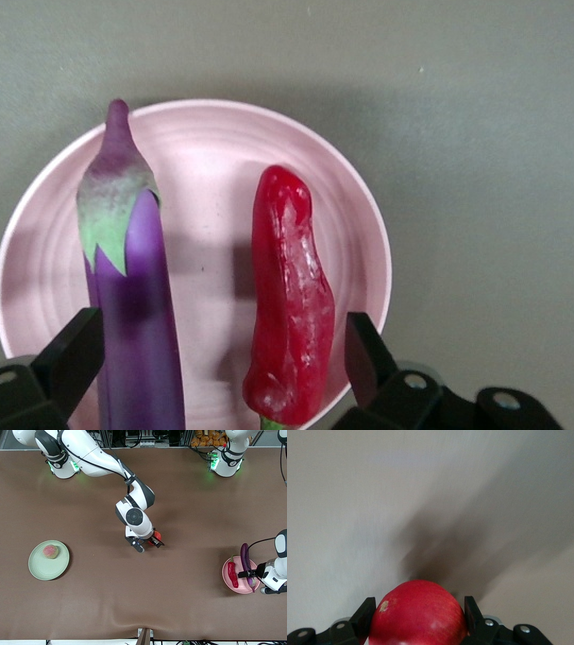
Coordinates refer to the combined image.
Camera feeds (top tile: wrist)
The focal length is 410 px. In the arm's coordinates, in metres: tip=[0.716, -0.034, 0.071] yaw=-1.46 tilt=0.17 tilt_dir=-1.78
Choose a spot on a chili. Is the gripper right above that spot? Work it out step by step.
Chili: pixel (290, 313)
Going straight down, the gripper lands at: (212, 276)
Offset right in the image ≈ 0.034 m
Offset up in the image ≈ -0.008 m
Image right, in the arm's axes = (cos(yaw), sin(yaw)) = (cos(-1.46), sin(-1.46)) = (0.111, -0.994)
Image up, in the arm's axes = (-sin(yaw), cos(yaw)) = (0.994, 0.111)
Move = offset right * image right + offset up * image up = 0.034 * (0.111, -0.994) + (-0.008) * (0.994, 0.111) = (-0.004, -0.035) m
Target = tip + move = (0.716, -0.034) + (-0.004, -0.035) = (0.712, -0.069) m
Distance to move = sqrt((-0.004)^2 + (-0.035)^2) = 0.035 m
Lined up (within 0.02 m)? 0.035 >= 0.02, so no
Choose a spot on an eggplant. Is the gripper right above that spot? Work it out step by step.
Eggplant: pixel (136, 324)
Going straight down, the gripper lands at: (212, 276)
Offset right in the image ≈ -0.036 m
Offset up in the image ≈ 0.002 m
Image right, in the arm's axes = (cos(yaw), sin(yaw)) = (cos(-1.46), sin(-1.46)) = (0.111, -0.994)
Image up, in the arm's axes = (-sin(yaw), cos(yaw)) = (0.994, 0.111)
Move = offset right * image right + offset up * image up = -0.036 * (0.111, -0.994) + 0.002 * (0.994, 0.111) = (-0.002, 0.036) m
Target = tip + move = (0.716, -0.034) + (-0.002, 0.036) = (0.714, 0.002) m
Distance to move = sqrt((-0.002)^2 + 0.036^2) = 0.036 m
Lined up (within 0.02 m)? 0.036 >= 0.02, so no
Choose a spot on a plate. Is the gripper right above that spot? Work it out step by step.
Plate: pixel (204, 164)
Going straight down, the gripper lands at: (212, 276)
Offset right in the image ≈ -0.003 m
Offset up in the image ≈ 0.063 m
Image right, in the arm's axes = (cos(yaw), sin(yaw)) = (cos(-1.46), sin(-1.46)) = (0.111, -0.994)
Image up, in the arm's axes = (-sin(yaw), cos(yaw)) = (0.994, 0.111)
Move = offset right * image right + offset up * image up = -0.003 * (0.111, -0.994) + 0.063 * (0.994, 0.111) = (0.062, 0.010) m
Target = tip + move = (0.716, -0.034) + (0.062, 0.010) = (0.778, -0.024) m
Distance to move = sqrt(0.062^2 + 0.010^2) = 0.063 m
Lined up (within 0.02 m)? 0.063 >= 0.02, so no
